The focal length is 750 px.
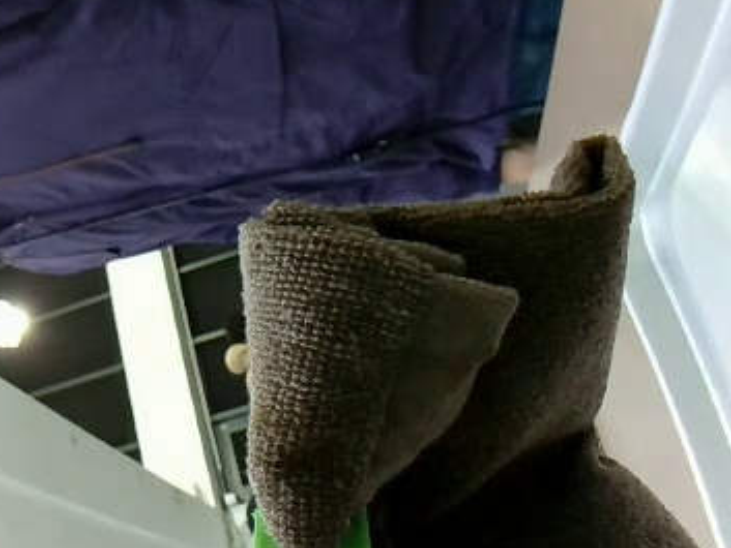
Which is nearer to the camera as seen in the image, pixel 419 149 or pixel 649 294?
pixel 649 294

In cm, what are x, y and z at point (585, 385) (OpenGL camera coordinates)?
(4.6, -2.2, -15.1)

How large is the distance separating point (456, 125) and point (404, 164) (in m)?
0.064

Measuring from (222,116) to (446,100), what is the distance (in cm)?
20.7

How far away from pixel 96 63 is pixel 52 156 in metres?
0.102

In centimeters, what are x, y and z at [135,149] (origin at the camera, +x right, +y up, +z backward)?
(-20.3, 11.4, -65.0)

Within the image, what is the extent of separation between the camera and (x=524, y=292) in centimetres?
13.1

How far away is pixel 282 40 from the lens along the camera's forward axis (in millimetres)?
621

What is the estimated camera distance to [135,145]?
25.42 inches

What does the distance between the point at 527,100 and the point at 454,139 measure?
82 mm

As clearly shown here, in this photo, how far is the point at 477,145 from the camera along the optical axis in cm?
74.4

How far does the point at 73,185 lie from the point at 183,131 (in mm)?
119

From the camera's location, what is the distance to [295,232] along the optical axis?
10.8 cm

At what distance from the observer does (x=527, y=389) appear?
0.139 metres

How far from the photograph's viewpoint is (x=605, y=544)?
15.4 centimetres

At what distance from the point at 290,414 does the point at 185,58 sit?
55.5 centimetres

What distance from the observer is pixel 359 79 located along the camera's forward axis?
2.155 ft

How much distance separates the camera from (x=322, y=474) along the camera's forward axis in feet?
0.367

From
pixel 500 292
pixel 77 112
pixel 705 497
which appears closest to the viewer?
pixel 500 292

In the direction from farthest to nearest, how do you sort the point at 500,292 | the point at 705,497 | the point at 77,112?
the point at 77,112, the point at 705,497, the point at 500,292

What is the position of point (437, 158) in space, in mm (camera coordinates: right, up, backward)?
(73, 115, -742)

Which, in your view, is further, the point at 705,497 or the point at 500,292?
the point at 705,497

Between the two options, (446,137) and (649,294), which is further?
(446,137)
